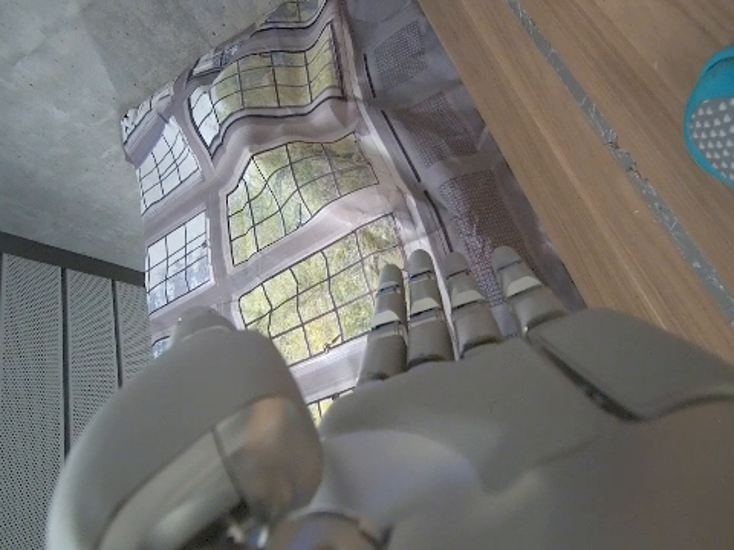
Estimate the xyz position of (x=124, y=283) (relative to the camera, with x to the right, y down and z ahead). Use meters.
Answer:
(-1.057, 0.035, 1.496)

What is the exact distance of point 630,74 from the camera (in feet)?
0.770

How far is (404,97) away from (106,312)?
139.9 centimetres

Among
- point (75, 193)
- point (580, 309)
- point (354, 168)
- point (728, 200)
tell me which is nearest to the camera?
point (728, 200)

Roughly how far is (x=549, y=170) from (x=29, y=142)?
133.8 centimetres

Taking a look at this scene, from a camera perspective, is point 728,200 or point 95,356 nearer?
point 728,200

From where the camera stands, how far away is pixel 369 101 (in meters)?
0.708

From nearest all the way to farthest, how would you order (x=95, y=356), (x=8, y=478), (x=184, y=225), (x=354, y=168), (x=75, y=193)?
(x=354, y=168), (x=184, y=225), (x=8, y=478), (x=75, y=193), (x=95, y=356)

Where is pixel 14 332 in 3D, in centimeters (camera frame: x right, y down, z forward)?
(-114.8, 17.3, 111.7)

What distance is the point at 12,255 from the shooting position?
1.204m

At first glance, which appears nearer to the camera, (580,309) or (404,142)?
(580,309)

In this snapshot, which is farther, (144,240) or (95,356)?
(95,356)

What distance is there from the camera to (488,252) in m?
0.507

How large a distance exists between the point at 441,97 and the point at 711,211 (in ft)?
1.750

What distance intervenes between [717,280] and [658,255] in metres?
0.055

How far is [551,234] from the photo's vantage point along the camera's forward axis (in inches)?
20.04

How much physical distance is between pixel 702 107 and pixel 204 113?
852 millimetres

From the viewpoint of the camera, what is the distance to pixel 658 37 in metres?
0.203

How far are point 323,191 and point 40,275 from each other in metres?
1.288

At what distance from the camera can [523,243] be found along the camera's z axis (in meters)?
0.522

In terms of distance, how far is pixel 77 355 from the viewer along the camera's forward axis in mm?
1234

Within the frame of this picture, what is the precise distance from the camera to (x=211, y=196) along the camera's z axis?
77.2 cm

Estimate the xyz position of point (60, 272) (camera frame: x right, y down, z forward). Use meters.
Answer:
(-1.164, -0.007, 1.305)
